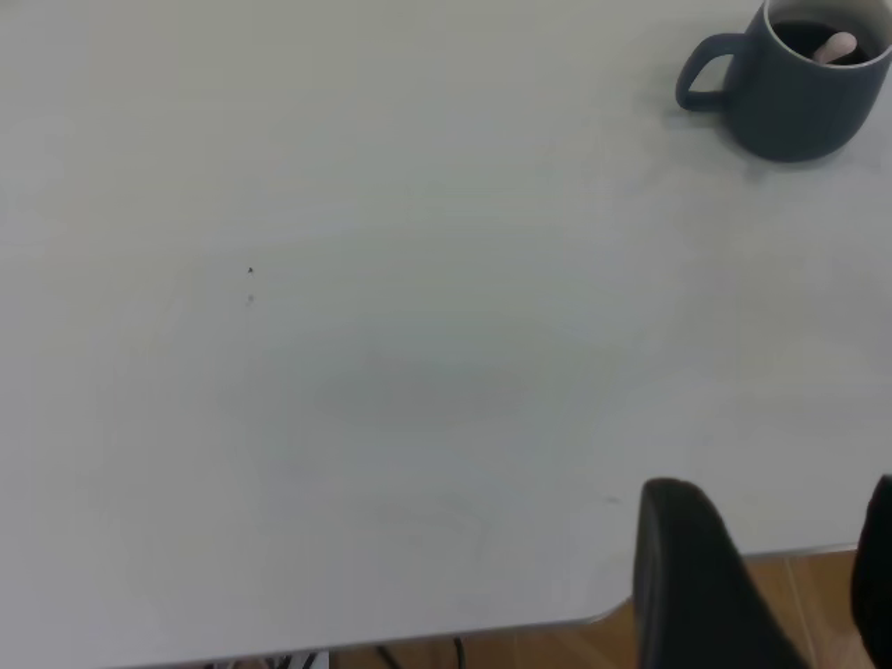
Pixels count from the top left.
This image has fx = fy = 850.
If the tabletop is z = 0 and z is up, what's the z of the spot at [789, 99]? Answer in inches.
Approximately 2.0 in.
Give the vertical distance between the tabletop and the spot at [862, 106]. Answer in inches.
Approximately 1.7 in.
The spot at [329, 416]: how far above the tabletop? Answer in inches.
Approximately 0.0 in.
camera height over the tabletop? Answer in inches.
Approximately 18.6 in.
